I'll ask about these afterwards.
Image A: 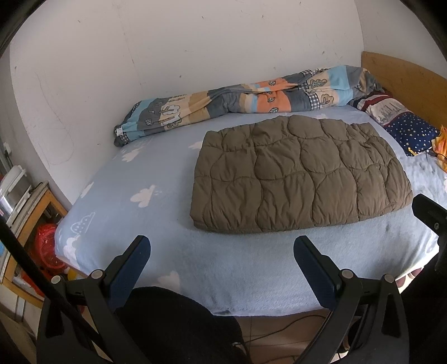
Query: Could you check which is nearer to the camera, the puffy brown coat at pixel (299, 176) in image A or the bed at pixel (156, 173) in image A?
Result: puffy brown coat
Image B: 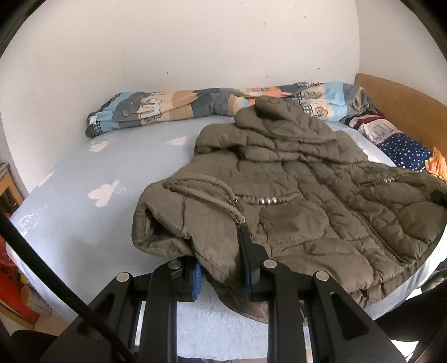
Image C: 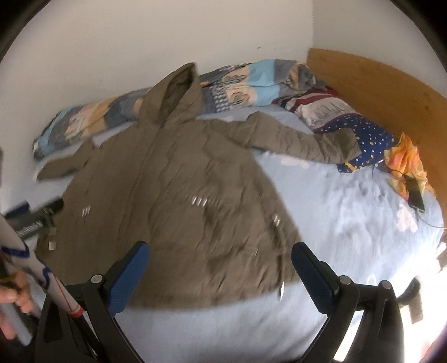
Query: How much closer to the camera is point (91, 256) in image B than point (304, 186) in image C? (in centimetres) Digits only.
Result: 14
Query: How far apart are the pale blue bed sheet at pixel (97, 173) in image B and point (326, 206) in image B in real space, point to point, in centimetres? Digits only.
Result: 56
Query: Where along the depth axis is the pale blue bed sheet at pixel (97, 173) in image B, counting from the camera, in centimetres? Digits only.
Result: 41
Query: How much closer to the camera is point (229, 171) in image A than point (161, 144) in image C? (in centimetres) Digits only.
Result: 11
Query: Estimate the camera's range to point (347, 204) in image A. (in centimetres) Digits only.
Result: 24
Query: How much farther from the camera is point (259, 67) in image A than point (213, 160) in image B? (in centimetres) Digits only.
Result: 69
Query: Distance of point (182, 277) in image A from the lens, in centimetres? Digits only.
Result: 29
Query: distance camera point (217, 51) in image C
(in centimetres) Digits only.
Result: 84
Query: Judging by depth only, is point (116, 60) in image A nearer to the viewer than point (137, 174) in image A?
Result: No.
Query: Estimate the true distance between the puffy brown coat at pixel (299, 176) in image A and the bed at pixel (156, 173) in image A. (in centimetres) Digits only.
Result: 47
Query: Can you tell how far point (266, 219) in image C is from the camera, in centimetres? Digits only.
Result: 25
